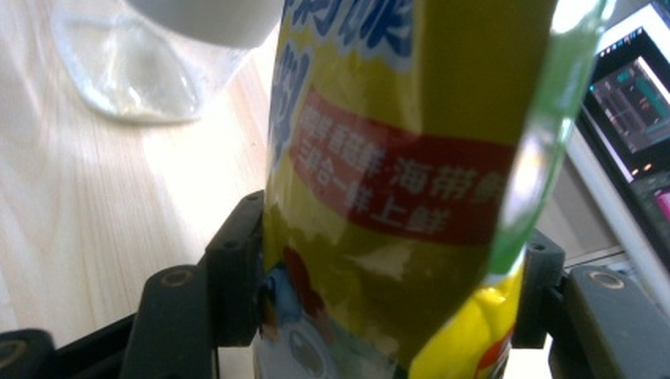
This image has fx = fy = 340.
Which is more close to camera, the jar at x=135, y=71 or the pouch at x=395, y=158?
pouch

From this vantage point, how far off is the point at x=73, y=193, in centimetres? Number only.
14.1

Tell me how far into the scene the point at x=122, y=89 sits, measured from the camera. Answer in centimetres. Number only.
17.4

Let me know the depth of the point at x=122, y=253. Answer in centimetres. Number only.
14.4

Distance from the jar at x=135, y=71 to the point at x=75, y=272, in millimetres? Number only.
106

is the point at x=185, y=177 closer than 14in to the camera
yes

